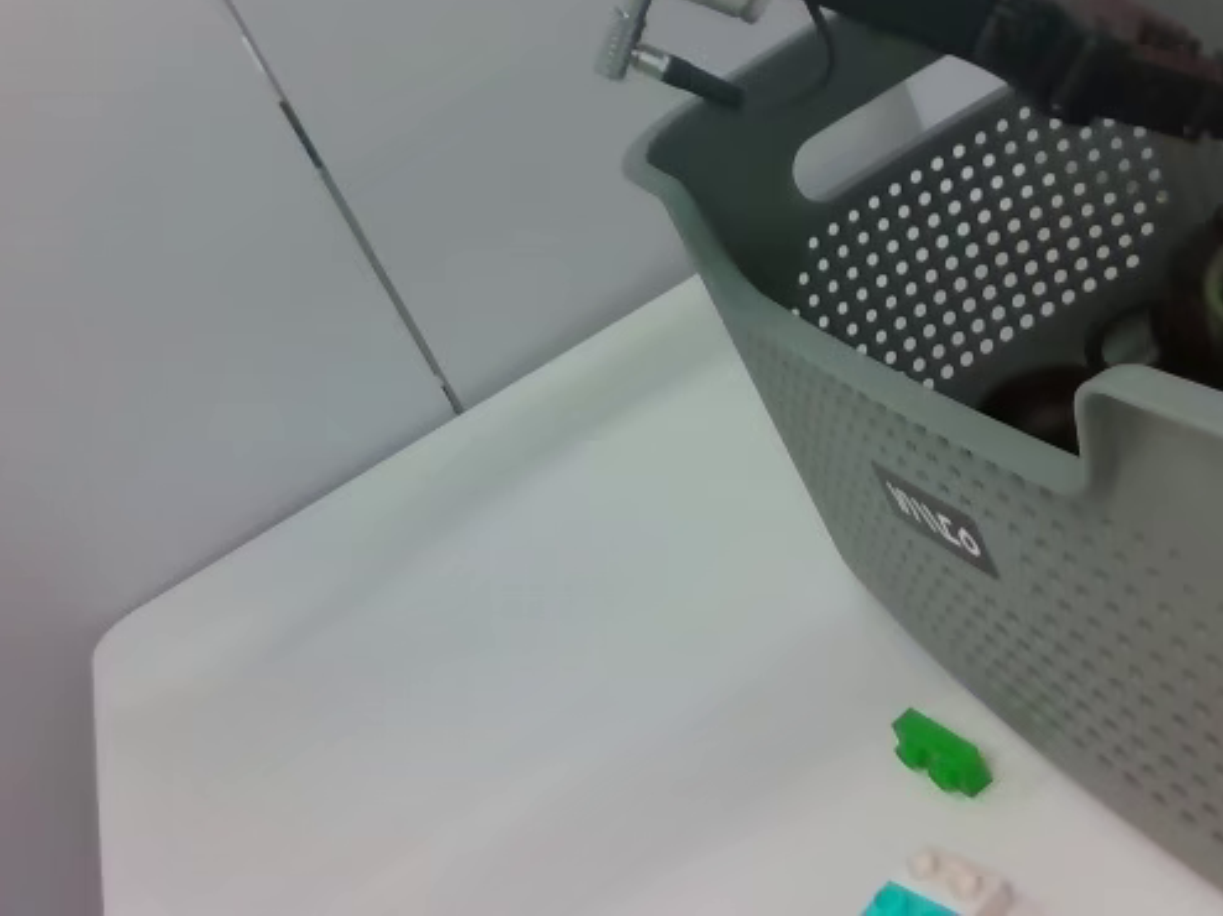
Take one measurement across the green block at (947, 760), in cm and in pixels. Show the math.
Real size ≈ 3.4 cm
Endpoints: (896, 724), (987, 789)
Apparent size = √((987 − 896)² + (789 − 724)²) = 112 px
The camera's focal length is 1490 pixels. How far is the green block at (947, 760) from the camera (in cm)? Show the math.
Distance from the camera = focal length × real size ÷ apparent size = 1490 × 3.4 ÷ 112 = 45.2 cm
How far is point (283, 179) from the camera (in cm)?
81.0
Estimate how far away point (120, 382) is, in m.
0.813
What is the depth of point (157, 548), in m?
0.849
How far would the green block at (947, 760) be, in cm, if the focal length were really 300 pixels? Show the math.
Distance from the camera = focal length × real size ÷ apparent size = 300 × 3.4 ÷ 112 = 9.1 cm
